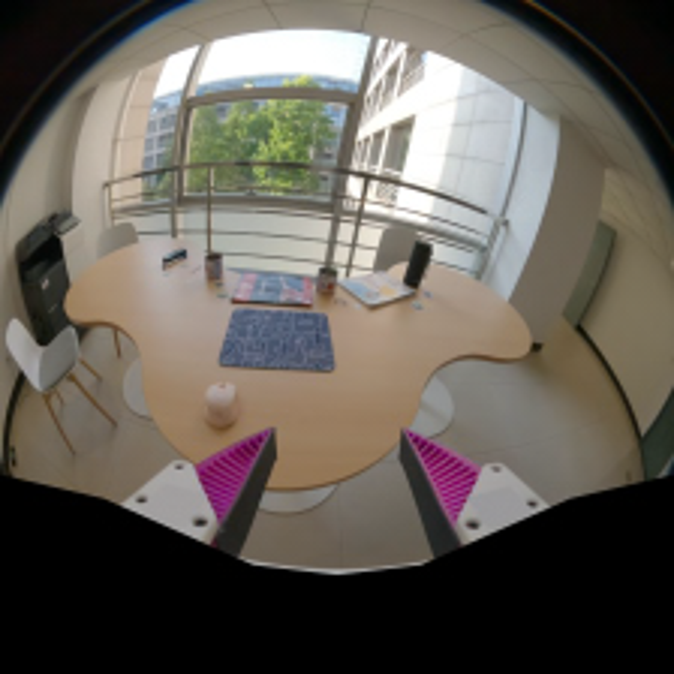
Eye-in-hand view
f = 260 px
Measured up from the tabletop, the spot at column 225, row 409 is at 1.4 inches.
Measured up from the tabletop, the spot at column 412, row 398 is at 0.0 inches.
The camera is 19.2 inches above the tabletop.
